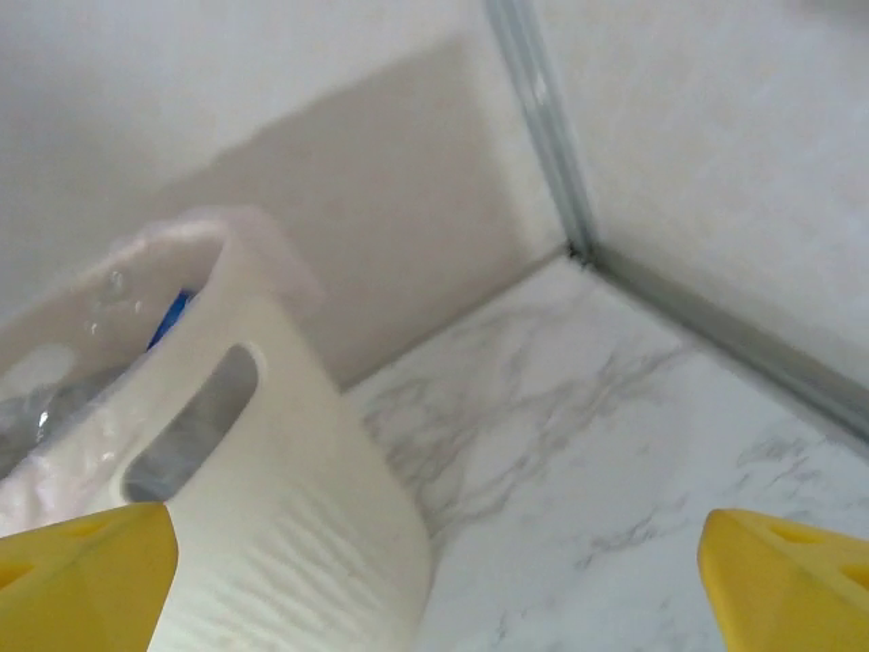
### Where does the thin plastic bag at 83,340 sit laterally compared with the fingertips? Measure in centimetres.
Looks like 28.0 cm to the left.

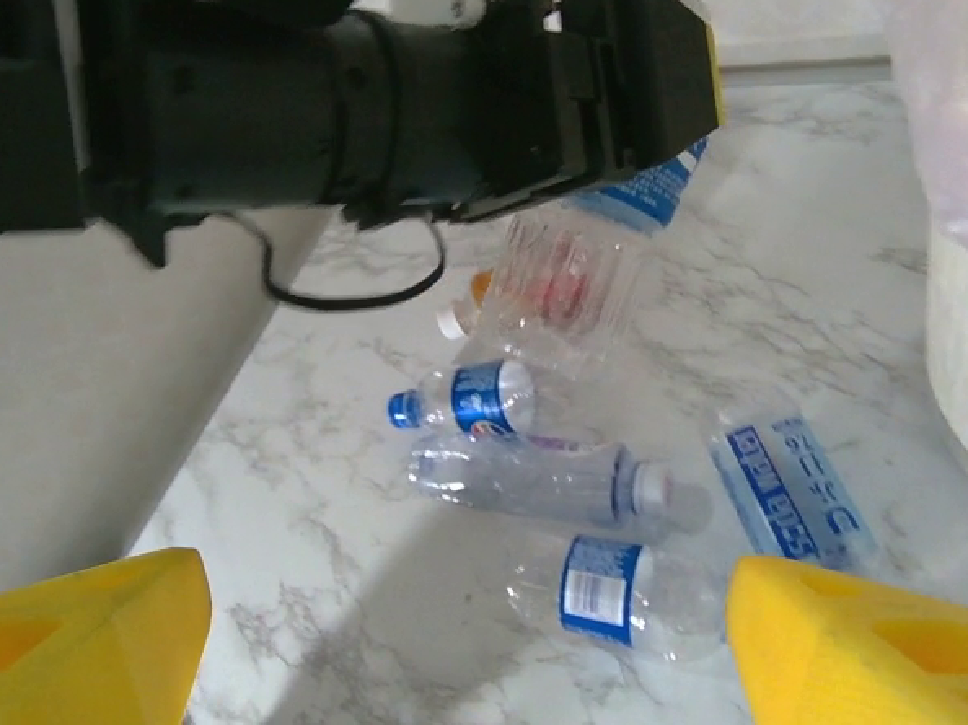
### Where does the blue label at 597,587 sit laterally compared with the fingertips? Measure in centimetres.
Looks like 7.2 cm to the right.

